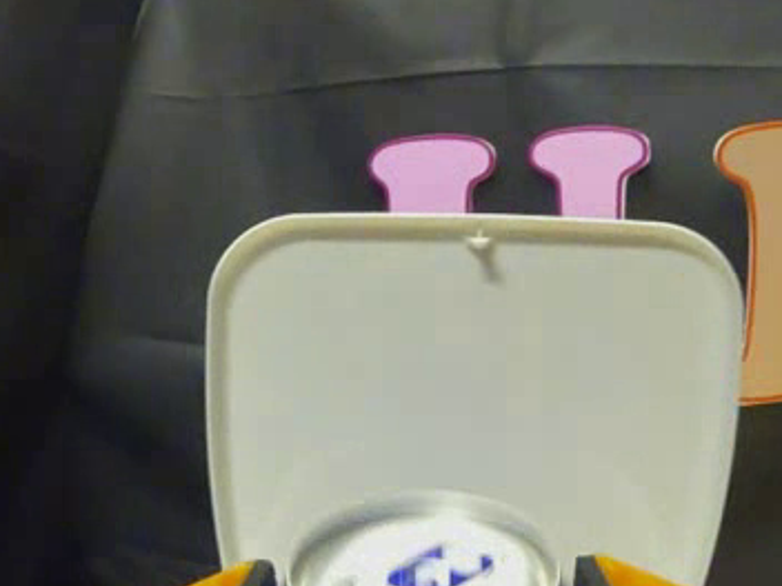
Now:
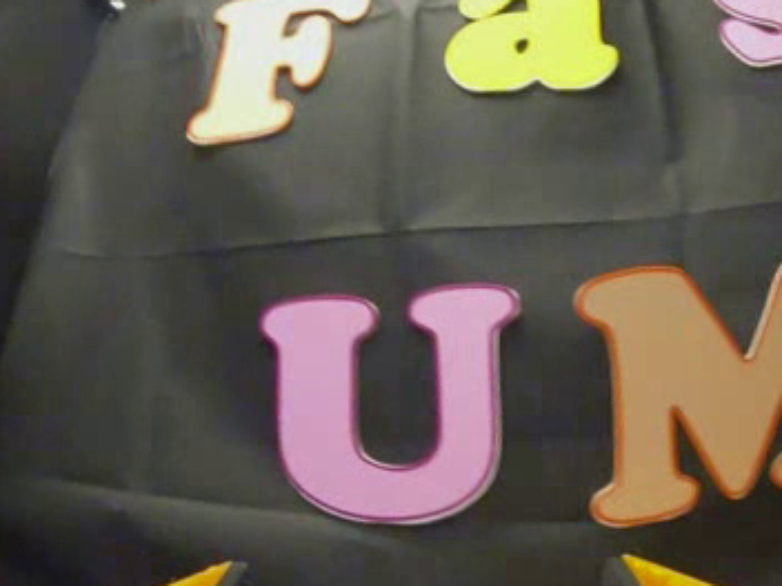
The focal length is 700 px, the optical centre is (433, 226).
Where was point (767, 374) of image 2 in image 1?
out of view
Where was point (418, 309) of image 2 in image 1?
[540, 152]
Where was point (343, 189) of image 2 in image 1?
[457, 22]
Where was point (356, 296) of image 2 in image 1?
[473, 136]
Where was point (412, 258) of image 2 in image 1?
[533, 96]
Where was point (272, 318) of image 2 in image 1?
[381, 159]
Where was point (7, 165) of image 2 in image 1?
[94, 16]
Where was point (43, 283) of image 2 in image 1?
[138, 134]
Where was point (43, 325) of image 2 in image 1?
[139, 178]
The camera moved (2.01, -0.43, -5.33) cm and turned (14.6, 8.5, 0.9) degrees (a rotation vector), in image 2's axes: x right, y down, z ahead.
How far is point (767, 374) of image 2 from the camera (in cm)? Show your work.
In image 1: out of view, so can't triangulate
Depth by eye ≈ 61.4 cm
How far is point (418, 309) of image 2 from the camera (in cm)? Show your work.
In image 1: (540, 152)
Lens distortion: too large to triangulate
Depth by eye ≈ 74.2 cm
